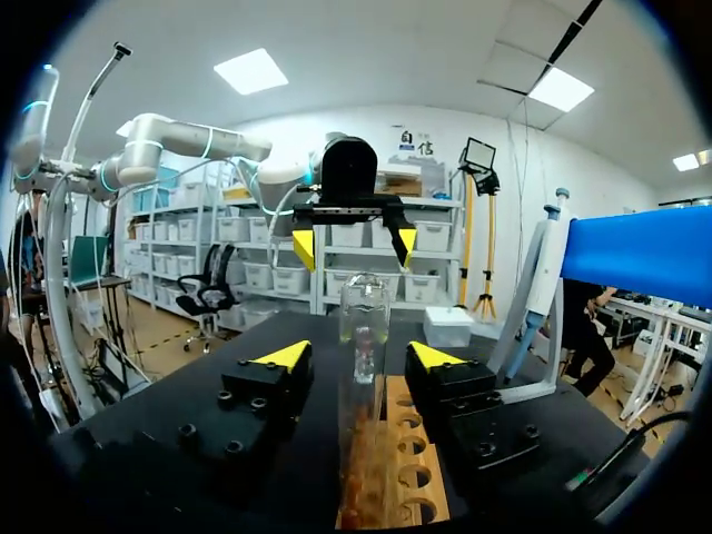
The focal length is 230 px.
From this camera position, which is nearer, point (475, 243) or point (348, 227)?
point (348, 227)

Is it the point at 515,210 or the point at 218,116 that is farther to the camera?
the point at 218,116

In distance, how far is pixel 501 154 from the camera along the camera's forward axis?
2098mm

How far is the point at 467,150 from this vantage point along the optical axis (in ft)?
4.759

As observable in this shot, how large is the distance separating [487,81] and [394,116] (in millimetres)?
1128

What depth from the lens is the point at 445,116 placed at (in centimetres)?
217.4

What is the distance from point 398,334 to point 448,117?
2.568 metres

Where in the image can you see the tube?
(363, 323)

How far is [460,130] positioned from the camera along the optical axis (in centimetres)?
216.0

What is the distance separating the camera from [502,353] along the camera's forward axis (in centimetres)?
25.9

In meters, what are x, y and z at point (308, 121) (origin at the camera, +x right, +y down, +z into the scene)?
(-0.612, -1.632, 2.386)

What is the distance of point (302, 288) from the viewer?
6.413 ft

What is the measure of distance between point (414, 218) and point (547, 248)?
2.083 m

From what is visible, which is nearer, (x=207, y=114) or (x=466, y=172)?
(x=466, y=172)

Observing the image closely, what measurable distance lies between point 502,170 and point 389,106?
57.19 inches

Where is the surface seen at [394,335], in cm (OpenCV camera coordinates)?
(8.6, 19.2, 57.4)

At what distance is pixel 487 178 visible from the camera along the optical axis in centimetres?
171.1

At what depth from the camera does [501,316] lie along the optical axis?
2.125 meters
